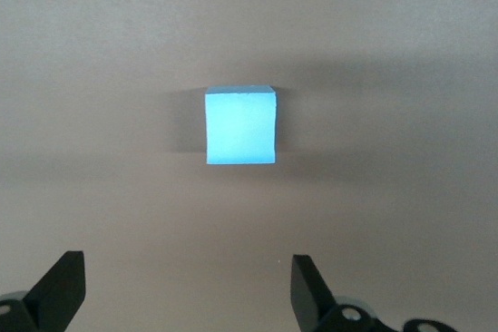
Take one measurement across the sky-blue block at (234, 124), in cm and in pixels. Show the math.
Physical size ≈ 5.7 cm
Endpoints: (206, 124), (275, 124)
Apparent size = 275 − 206 = 69 px
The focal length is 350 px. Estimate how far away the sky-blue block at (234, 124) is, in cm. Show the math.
Distance from the camera = focal length × physical size ÷ apparent size = 350 × 5.7 ÷ 69 = 28.9 cm
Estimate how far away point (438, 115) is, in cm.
34.0
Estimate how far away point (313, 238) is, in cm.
38.1
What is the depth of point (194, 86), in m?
0.345
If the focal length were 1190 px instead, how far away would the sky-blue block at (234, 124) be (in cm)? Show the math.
Distance from the camera = focal length × physical size ÷ apparent size = 1190 × 5.7 ÷ 69 = 98.3 cm
